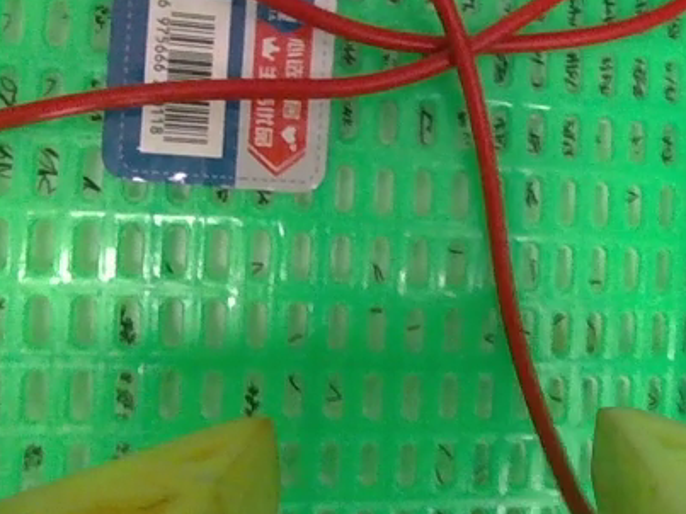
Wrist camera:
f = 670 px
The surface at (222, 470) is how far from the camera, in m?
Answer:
About 0.079 m
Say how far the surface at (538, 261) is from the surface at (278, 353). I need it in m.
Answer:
About 0.048 m
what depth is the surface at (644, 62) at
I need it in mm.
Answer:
About 114 mm
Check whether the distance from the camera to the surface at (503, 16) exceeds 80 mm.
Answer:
Yes
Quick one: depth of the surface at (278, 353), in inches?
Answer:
About 4.5 in
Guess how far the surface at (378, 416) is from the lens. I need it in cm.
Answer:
About 11.7 cm
